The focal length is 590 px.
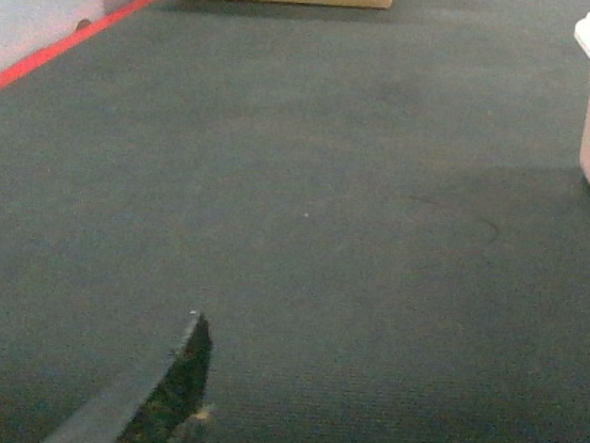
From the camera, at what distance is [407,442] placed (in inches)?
14.05

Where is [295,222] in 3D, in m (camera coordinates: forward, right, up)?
(0.529, 0.001, 0.000)

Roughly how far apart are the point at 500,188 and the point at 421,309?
0.201m

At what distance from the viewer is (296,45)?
38.56 inches

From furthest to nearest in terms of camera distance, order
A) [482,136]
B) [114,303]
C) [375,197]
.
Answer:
[482,136], [375,197], [114,303]

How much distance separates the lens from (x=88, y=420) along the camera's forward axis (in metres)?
0.077

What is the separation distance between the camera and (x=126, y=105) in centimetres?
77.6

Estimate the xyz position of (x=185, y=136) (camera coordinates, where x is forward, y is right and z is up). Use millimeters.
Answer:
(692, -123, 98)

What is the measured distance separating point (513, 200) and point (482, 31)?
0.633 m

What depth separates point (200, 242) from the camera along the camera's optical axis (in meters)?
0.510

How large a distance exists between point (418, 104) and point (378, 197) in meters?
0.252

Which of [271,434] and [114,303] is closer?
[271,434]

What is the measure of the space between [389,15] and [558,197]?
2.387 ft

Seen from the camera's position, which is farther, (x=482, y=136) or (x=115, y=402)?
(x=482, y=136)

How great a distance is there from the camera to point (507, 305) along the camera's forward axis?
422mm

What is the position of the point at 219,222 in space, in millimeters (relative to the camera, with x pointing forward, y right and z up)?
(535, -65, 0)

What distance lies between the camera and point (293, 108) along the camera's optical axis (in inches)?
29.72

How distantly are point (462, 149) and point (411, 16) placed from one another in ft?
1.977

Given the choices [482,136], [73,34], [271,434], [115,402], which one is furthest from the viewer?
[73,34]

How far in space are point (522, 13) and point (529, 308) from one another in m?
0.955

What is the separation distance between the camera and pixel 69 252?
507mm

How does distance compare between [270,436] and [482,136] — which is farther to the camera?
[482,136]

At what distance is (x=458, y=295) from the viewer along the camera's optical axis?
0.434 metres
